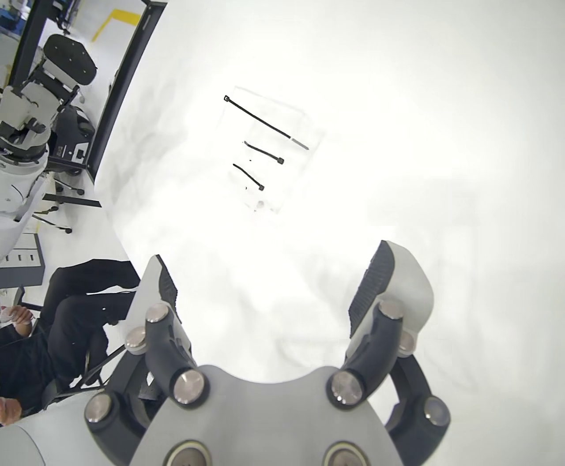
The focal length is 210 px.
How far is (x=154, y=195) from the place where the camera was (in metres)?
0.346

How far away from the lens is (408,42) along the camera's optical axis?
0.565 feet

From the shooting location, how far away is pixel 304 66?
22.2 cm

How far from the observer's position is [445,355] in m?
0.158

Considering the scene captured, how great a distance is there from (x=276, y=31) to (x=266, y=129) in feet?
0.410

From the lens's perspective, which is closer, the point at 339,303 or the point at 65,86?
the point at 339,303

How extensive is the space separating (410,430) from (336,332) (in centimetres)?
15.0

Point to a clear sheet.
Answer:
(291, 176)

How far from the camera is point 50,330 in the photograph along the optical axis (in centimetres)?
76.6

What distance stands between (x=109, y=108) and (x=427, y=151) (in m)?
1.114

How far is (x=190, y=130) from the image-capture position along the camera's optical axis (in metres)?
0.307

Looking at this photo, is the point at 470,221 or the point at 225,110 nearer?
the point at 470,221

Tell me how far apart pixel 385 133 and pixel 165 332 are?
0.213m

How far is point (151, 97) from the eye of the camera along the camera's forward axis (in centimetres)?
36.1

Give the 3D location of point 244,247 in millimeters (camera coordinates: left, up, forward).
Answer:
(39, -20, 257)

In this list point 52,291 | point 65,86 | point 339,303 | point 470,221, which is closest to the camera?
point 470,221

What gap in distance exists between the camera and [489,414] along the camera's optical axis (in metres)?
0.140

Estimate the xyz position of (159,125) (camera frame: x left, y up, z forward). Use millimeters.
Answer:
(196, 177, 346)
